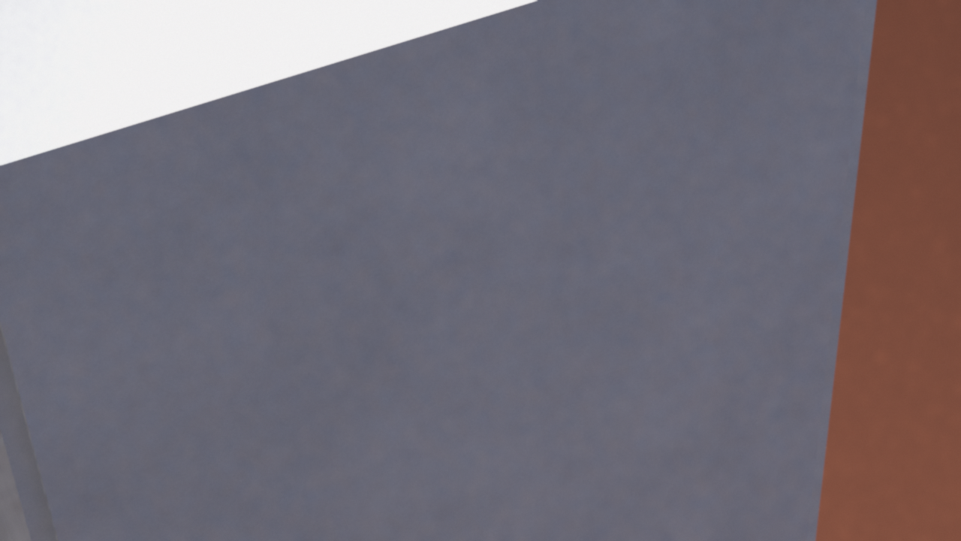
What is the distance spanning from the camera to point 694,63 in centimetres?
54.5

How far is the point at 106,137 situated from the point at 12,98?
2.9cm

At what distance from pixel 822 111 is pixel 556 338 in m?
0.103

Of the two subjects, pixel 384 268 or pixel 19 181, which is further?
pixel 384 268

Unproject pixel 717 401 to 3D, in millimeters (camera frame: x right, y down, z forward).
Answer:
(77, 43, 640)

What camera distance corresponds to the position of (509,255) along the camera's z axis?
21.89 inches

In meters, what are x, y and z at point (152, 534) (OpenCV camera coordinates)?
(-0.093, 0.075, 0.556)

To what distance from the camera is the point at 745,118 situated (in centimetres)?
56.7

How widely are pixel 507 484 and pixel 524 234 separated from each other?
99mm

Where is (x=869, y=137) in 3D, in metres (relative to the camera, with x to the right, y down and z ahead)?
(0.563, -0.193, 2.842)

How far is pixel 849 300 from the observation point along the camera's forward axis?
257.7 centimetres

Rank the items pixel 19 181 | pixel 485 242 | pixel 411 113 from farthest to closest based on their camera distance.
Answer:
1. pixel 485 242
2. pixel 411 113
3. pixel 19 181

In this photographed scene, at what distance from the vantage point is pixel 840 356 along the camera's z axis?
249.8 centimetres

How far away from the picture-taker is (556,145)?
21.23 inches

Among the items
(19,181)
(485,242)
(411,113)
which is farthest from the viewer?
(485,242)

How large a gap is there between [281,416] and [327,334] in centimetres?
2.9

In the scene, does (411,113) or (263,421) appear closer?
(411,113)

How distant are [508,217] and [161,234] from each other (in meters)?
0.103

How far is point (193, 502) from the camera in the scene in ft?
1.825

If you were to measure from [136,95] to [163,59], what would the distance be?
16 millimetres

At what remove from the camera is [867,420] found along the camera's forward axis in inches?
94.90

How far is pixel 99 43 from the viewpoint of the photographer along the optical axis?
0.498m
